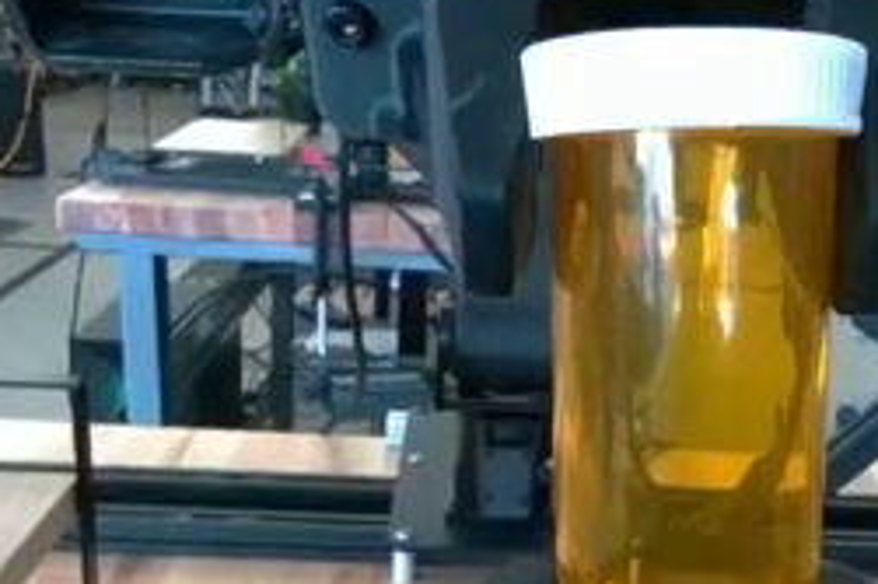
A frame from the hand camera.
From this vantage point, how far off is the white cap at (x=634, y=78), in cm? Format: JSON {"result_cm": 8.7}
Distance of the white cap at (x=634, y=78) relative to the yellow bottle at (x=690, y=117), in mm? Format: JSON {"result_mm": 5}
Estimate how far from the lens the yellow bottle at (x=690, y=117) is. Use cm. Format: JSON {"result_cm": 8.7}
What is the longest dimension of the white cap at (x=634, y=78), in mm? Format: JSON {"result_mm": 27}
